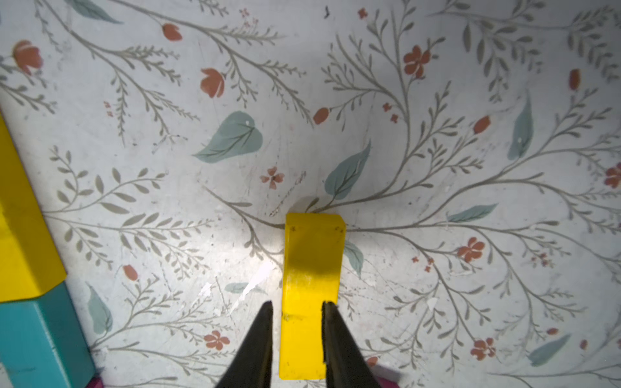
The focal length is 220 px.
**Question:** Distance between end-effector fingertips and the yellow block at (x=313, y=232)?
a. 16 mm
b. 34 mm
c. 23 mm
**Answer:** b

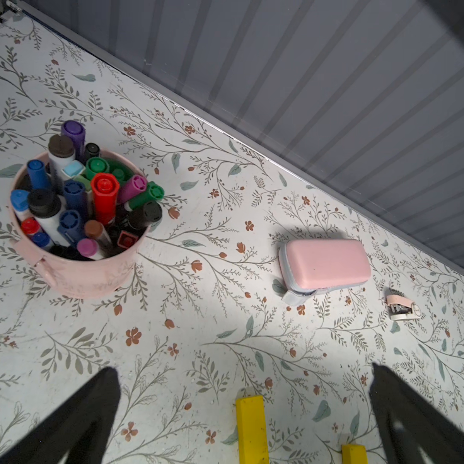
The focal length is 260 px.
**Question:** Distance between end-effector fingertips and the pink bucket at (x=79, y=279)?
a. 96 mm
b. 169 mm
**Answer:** b

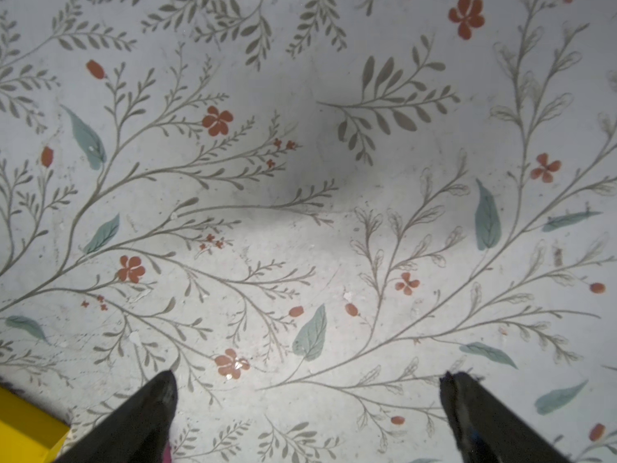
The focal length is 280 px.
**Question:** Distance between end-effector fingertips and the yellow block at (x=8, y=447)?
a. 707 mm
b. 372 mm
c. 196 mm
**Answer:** c

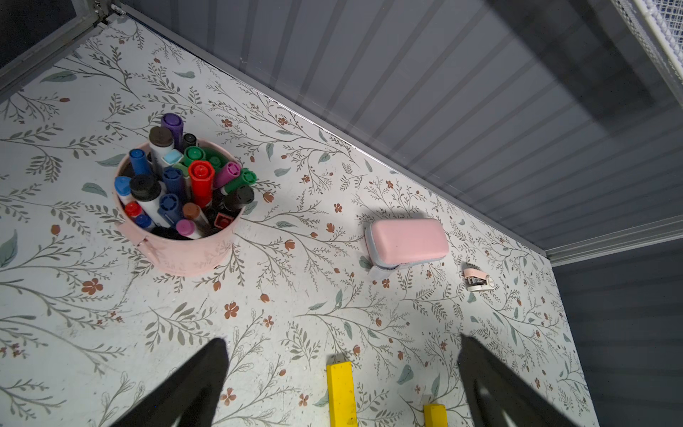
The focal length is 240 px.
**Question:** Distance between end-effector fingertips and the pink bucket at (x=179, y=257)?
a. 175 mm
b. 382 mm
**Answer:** a

